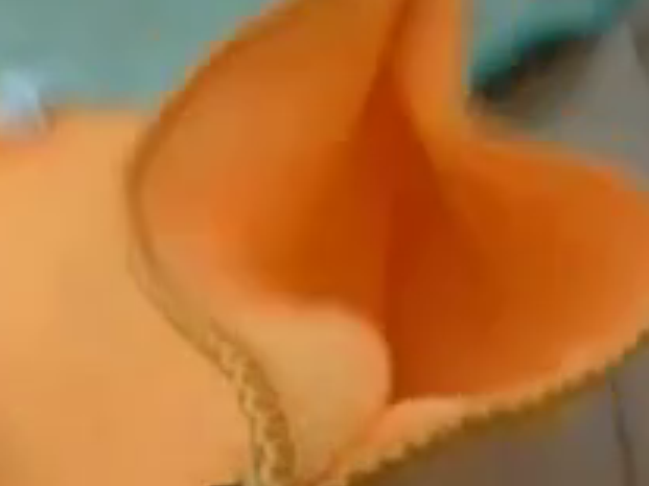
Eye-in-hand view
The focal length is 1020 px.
Query: What's the z-distance of the spot at pixel (x=39, y=126) from the camera (metres)? Leave out the unit.
Result: 0.327
Query: Who is nearer to the camera, the spot at pixel (x=377, y=42) or the spot at pixel (x=7, y=136)?
Result: spot at pixel (x=377, y=42)
Query: Please tell me the depth of the spot at pixel (x=569, y=280) as seen from the camera. Give it in metres. Leave out the unit.
Result: 0.135
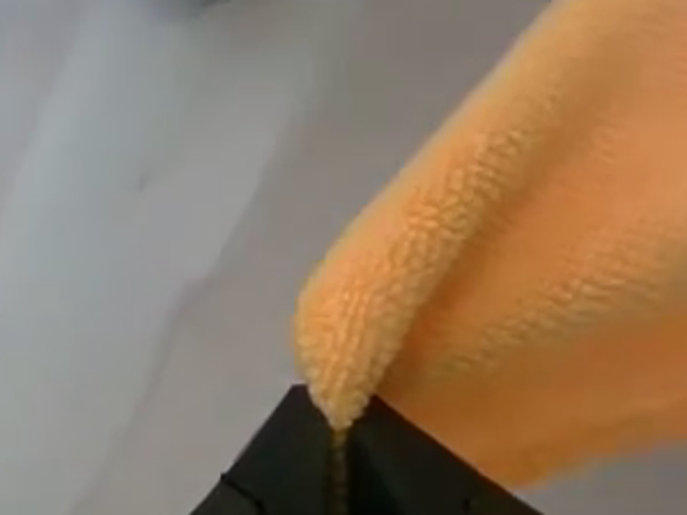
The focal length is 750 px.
Query: What's the z-distance of the spot at pixel (x=166, y=401) from the camera (metres)? Leave out the unit.
Result: 0.212
Query: Who is nearer to the camera, the spot at pixel (x=352, y=359) or the spot at pixel (x=313, y=235)?
Result: spot at pixel (x=352, y=359)
Query: Please tell me the depth of the spot at pixel (x=274, y=196) as seen from the camera. Give it in metres. Leave out the unit.
Result: 0.199
